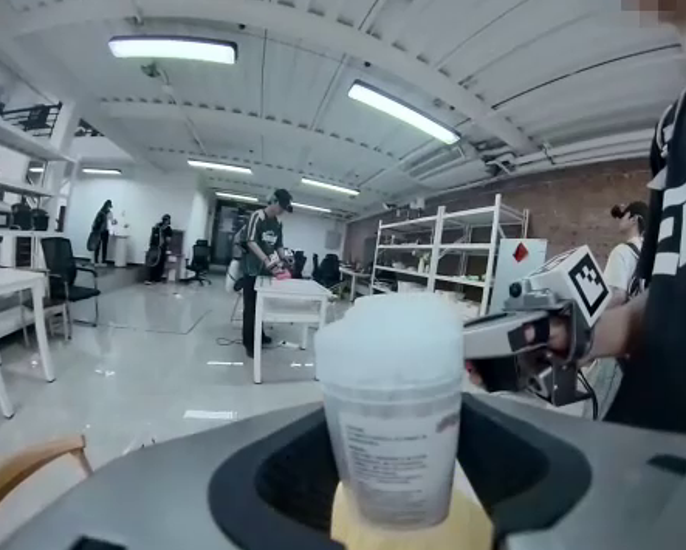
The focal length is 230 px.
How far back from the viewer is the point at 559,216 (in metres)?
1.899

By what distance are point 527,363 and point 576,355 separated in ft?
0.191

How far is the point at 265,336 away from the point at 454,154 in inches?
130.38

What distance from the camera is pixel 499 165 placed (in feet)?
7.626

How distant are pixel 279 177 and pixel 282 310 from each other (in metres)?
4.346

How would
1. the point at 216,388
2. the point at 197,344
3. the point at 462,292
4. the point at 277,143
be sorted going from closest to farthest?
the point at 216,388 → the point at 197,344 → the point at 462,292 → the point at 277,143

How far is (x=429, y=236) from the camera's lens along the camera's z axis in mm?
4031

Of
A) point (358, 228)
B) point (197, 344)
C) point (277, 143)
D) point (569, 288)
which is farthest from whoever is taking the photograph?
point (358, 228)

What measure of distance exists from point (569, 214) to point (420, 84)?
6.874ft

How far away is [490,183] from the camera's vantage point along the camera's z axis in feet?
9.449

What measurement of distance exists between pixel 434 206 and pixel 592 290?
432.5 centimetres

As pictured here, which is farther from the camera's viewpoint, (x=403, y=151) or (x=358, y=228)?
(x=358, y=228)

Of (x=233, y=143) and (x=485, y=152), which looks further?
(x=233, y=143)

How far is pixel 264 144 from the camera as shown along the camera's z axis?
392.8cm

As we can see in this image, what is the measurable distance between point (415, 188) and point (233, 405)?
4.795 metres

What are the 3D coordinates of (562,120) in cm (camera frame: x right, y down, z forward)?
(218.4, -171.1, 151.0)

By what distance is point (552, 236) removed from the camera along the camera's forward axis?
1.980 metres

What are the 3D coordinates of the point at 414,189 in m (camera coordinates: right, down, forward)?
(1.473, -1.858, 4.705)

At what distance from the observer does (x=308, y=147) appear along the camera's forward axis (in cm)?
385.2

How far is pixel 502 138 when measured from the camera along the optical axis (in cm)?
198.7

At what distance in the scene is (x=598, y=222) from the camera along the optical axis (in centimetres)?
148.5

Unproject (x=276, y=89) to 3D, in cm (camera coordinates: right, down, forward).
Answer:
(-86.9, -215.0, 238.1)

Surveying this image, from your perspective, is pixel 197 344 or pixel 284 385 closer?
pixel 284 385
